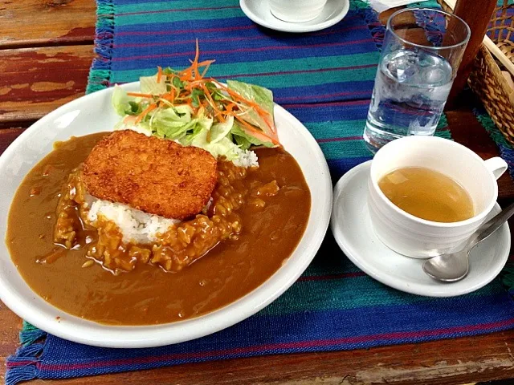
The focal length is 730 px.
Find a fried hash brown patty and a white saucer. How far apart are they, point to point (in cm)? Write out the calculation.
Fried hash brown patty: at (150, 175), depth ≈ 55.8 cm
White saucer: at (396, 263), depth ≈ 52.3 cm
Offset across the image ≈ 19.2 cm
Depth offset = 55.8 - 52.3 = 3.5 cm
Straight-line distance = √(offset across the image² + depth offset²) = √(19.2² + 3.5²) = 19.5 cm
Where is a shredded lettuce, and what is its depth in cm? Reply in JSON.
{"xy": [197, 114], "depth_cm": 63.4}
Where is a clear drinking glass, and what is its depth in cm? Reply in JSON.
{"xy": [414, 74], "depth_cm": 60.5}
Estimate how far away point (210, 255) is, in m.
0.538
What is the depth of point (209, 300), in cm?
50.5
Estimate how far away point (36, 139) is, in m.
0.609
